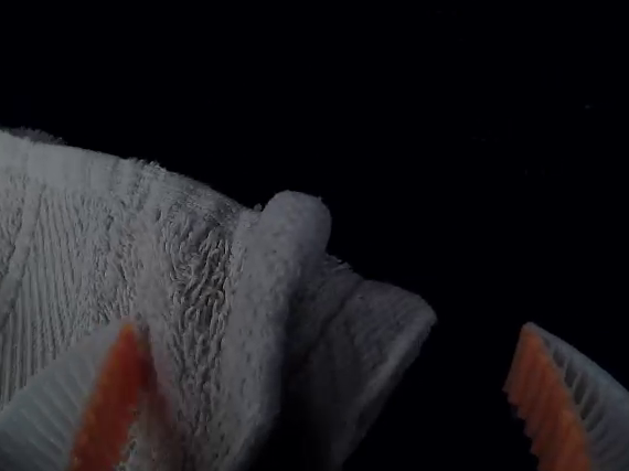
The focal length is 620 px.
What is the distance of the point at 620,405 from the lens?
0.275 ft

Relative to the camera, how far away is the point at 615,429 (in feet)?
0.267

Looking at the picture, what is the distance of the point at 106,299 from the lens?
0.444ft

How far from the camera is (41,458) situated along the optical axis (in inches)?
3.04

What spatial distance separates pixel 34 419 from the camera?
8.4 cm

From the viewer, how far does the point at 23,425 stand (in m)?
0.083
